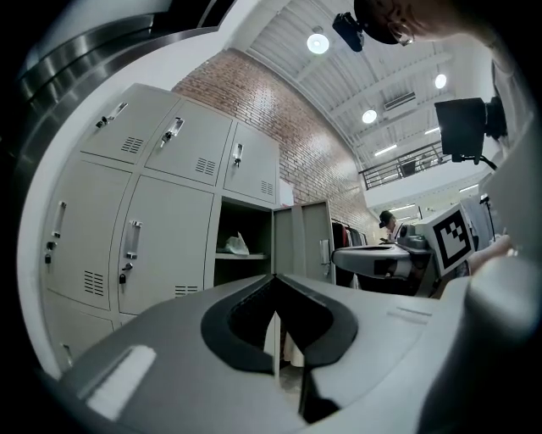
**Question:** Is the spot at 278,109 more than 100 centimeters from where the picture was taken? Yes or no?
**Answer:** Yes

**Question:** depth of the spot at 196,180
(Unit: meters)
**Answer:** 0.40 meters

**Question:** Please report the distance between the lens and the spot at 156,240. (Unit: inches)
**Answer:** 11 inches

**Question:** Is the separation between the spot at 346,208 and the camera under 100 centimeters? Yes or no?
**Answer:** No

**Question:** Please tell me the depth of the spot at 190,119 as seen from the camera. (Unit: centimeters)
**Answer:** 42 centimeters

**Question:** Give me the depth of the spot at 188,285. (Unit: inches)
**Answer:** 12 inches

